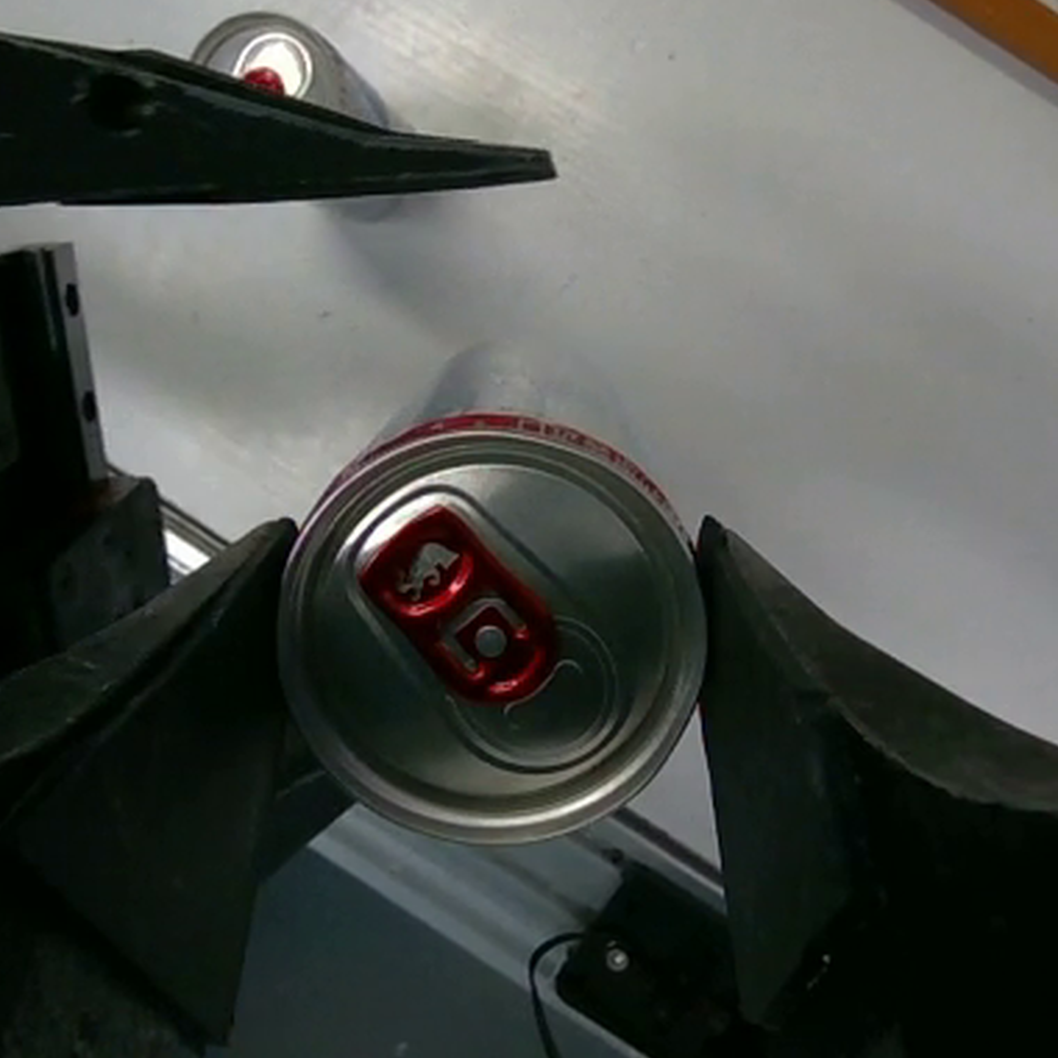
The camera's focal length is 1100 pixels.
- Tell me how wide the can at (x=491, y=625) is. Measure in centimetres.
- 5.0 centimetres, roughly.
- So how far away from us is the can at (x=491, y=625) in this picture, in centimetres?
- Estimated at 12.6 centimetres.
